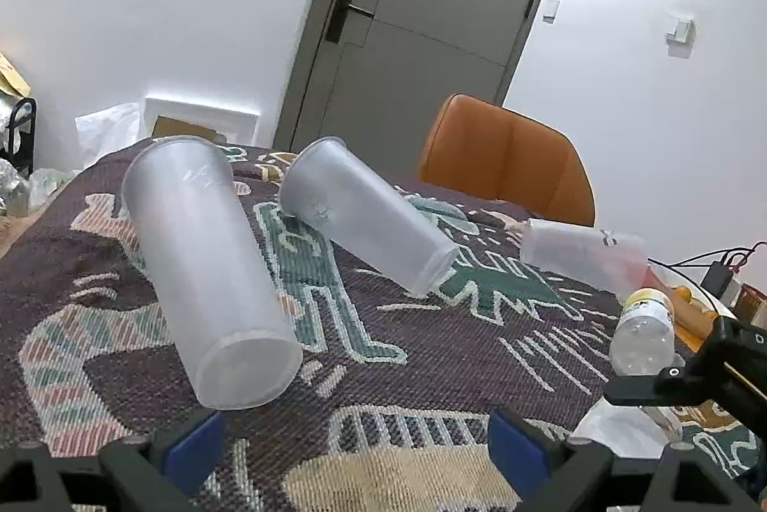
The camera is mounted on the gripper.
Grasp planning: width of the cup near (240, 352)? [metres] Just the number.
0.060

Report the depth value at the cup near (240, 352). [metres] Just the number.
0.207

